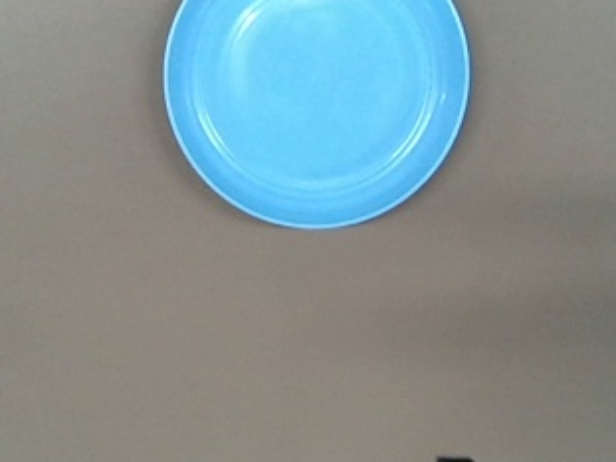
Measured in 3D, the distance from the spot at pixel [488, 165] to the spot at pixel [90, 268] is 0.292m.
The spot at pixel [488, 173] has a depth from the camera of 0.537m.
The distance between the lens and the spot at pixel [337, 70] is 0.514m.
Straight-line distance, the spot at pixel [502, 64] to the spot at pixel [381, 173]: 0.109m.
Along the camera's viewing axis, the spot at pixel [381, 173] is 0.526m out.
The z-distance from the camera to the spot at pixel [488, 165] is 0.536m.
